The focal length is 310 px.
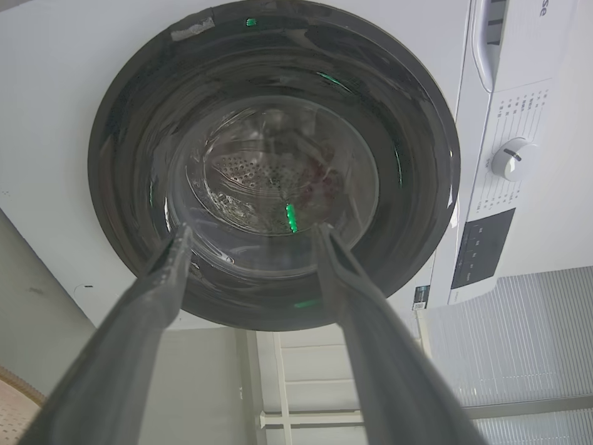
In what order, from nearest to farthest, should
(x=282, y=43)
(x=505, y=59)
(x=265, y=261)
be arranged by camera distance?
(x=282, y=43), (x=505, y=59), (x=265, y=261)

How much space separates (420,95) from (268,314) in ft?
1.355

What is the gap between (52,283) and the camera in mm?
582

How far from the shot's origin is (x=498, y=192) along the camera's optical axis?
1.740ft

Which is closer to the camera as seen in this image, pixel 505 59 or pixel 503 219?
pixel 505 59

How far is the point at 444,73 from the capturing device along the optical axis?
39.0 cm

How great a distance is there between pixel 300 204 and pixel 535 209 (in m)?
0.481

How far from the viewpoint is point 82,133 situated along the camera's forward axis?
1.278 ft

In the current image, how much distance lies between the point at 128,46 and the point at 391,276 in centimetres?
48.5

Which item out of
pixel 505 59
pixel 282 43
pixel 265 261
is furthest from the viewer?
pixel 265 261

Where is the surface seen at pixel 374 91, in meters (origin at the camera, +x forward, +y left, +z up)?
(0.363, -0.090, 0.152)

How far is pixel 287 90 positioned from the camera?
0.369 meters

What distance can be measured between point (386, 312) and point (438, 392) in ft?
0.063

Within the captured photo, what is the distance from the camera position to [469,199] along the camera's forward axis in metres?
0.523

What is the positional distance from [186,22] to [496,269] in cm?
69.9

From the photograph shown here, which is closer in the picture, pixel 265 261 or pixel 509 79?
pixel 509 79

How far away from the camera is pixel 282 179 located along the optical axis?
1.655 ft

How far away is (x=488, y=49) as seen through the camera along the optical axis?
385 mm

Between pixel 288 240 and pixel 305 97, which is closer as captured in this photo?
pixel 305 97

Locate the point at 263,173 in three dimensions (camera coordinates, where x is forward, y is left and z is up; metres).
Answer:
(0.499, 0.054, 0.080)

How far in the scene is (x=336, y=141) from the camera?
436 mm

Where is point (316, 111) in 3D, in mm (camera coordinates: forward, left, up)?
(402, -26, 146)

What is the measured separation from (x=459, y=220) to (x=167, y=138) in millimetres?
484
